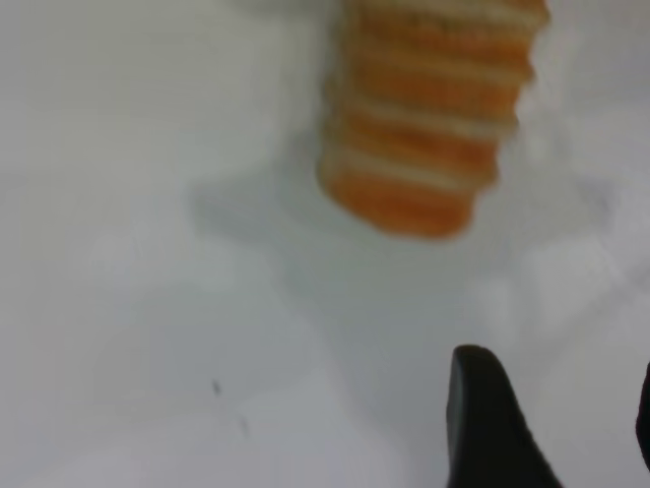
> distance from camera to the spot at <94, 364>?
Maybe 27.5 centimeters.
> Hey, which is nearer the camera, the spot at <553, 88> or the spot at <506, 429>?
Pretty sure it's the spot at <506, 429>.
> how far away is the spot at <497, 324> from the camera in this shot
It's roughly 26.1 centimeters from the lens.
